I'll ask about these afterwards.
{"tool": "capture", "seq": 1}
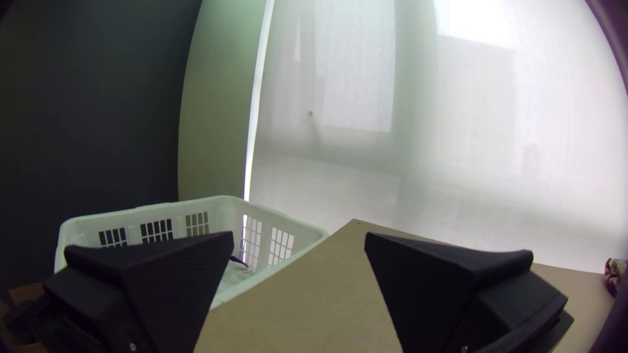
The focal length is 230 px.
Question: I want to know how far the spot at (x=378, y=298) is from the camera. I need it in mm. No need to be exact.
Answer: About 278 millimetres from the camera.

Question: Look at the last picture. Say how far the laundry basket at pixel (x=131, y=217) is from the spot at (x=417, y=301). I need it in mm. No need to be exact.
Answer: Just about 610 millimetres.

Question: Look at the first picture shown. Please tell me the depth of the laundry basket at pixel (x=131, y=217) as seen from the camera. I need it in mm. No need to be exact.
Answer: About 455 millimetres.

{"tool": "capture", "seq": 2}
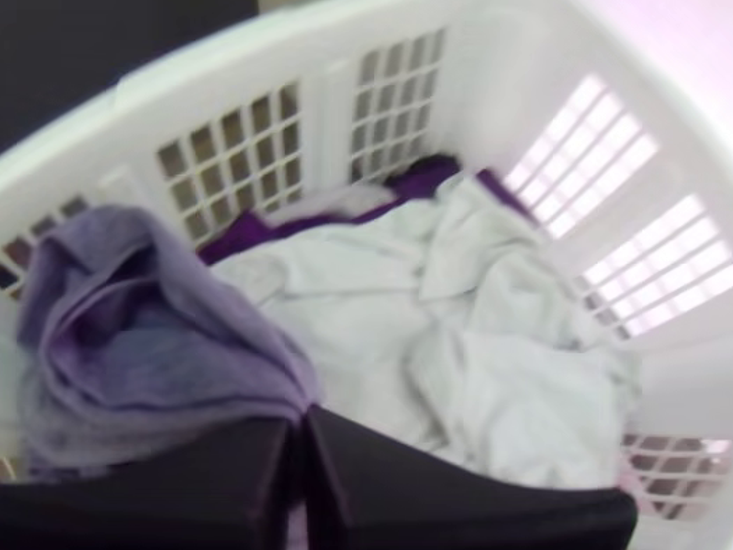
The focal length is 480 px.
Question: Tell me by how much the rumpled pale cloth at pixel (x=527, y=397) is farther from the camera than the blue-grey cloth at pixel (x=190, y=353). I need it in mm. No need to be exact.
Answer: Roughly 235 millimetres farther from the camera.

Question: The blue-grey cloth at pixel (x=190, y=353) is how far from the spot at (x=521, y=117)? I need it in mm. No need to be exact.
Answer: 381 millimetres or so.

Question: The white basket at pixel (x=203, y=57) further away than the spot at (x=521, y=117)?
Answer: no

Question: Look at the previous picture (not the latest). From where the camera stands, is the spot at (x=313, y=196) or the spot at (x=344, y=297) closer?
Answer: Should be the spot at (x=344, y=297).

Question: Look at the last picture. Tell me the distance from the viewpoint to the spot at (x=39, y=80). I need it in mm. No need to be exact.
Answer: Its depth is about 674 millimetres.

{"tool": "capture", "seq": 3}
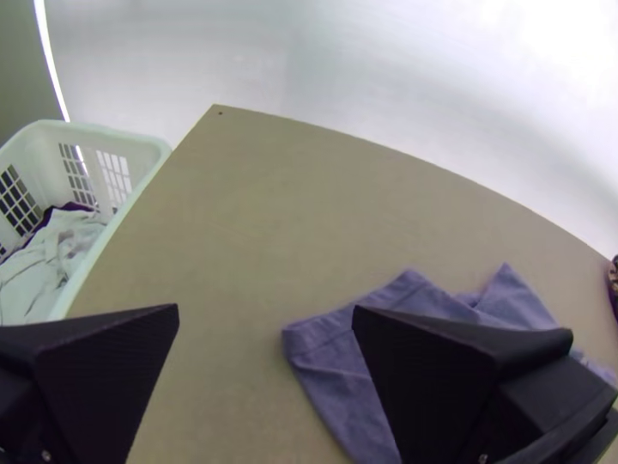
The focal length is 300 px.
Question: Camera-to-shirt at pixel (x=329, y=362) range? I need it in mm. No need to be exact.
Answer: Depth: 234 millimetres.

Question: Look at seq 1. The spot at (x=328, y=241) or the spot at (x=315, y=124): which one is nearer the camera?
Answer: The spot at (x=328, y=241) sits closer.

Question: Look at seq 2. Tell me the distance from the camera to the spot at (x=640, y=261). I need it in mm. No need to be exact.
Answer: Roughly 373 millimetres from the viewpoint.

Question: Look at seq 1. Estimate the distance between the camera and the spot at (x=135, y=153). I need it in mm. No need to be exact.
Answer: Depth: 865 millimetres.

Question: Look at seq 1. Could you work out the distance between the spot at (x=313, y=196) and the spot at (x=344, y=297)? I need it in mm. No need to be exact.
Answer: That's roughly 430 millimetres.

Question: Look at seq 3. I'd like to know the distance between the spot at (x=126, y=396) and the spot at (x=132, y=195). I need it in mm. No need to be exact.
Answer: That's roughly 305 millimetres.

